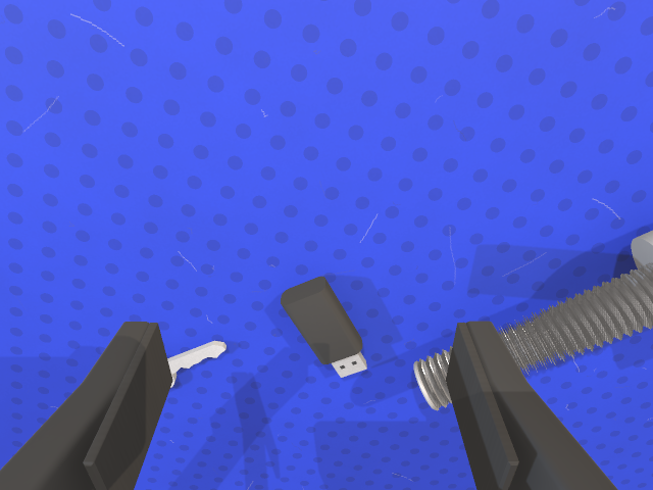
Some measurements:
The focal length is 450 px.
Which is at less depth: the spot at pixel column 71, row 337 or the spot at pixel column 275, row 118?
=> the spot at pixel column 275, row 118
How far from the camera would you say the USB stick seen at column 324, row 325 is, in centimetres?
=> roughly 17.0 centimeters
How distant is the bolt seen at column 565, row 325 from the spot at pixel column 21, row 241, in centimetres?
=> roughly 19.0 centimeters
